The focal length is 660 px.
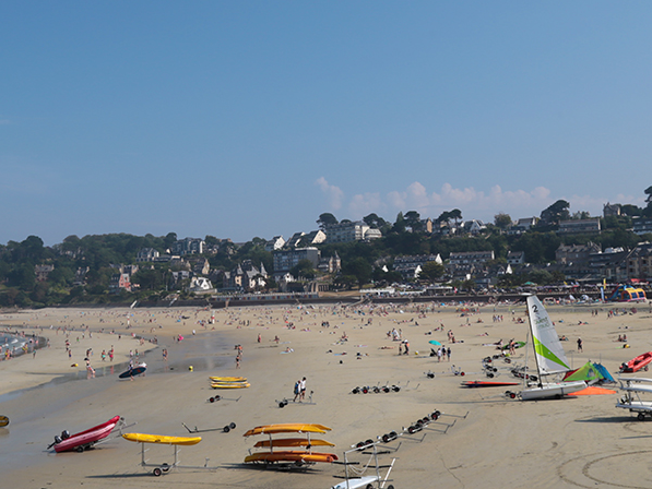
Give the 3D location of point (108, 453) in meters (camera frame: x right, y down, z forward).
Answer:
(-6.93, 6.63, 20.90)

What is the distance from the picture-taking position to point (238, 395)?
1224 inches

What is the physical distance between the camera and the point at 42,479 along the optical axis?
58.9ft

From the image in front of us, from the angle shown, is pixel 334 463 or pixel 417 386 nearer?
pixel 334 463

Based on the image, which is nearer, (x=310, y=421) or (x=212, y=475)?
(x=212, y=475)

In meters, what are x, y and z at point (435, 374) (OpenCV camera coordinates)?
(5.25, 6.48, 34.97)

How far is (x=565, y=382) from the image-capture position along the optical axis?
27115mm

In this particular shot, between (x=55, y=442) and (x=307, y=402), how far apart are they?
34.4 ft

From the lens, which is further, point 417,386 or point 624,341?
point 624,341

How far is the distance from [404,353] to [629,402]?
2415 cm

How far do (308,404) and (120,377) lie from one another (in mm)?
16828

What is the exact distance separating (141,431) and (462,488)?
12.6 m

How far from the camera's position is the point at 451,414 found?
80.8 feet

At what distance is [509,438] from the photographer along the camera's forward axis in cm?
2070

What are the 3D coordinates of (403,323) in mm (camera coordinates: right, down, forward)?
(8042, 8538, 75107)

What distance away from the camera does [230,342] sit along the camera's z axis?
210 feet

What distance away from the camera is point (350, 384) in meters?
32.9

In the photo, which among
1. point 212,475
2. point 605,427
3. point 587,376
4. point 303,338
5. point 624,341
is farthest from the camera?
point 303,338

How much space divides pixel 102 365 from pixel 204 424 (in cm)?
2627

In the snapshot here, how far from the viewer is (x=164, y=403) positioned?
98.0ft

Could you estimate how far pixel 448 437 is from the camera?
2110cm

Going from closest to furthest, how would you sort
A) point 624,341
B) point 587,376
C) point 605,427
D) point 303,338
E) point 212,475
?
point 212,475
point 605,427
point 587,376
point 624,341
point 303,338

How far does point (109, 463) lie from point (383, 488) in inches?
337
